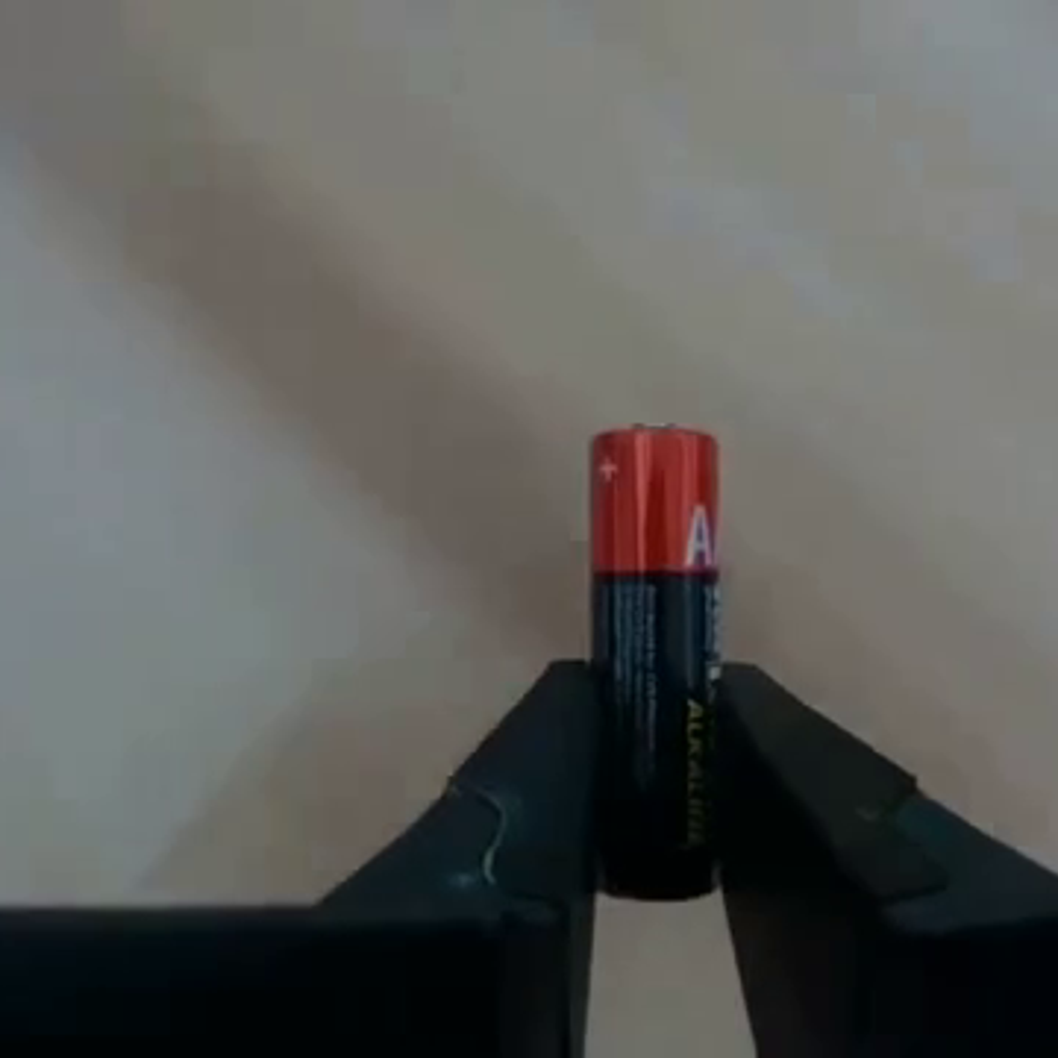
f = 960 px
[request] Determine the length of the red-ended battery.
[reply] I'd say 4.8 cm.
[request] Check whether the red-ended battery measures more than 3 cm from side to side. (yes/no)
[reply] No
